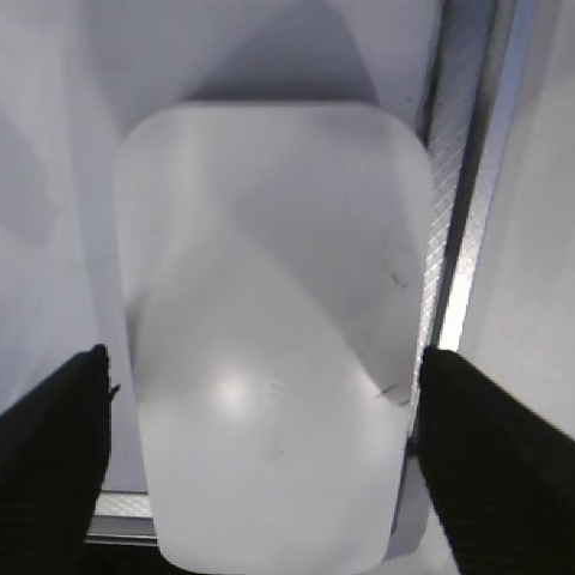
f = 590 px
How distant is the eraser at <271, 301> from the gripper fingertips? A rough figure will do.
Roughly 2 centimetres.

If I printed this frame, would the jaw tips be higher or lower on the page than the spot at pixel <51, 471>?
Higher.

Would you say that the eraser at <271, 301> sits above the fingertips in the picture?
Yes.

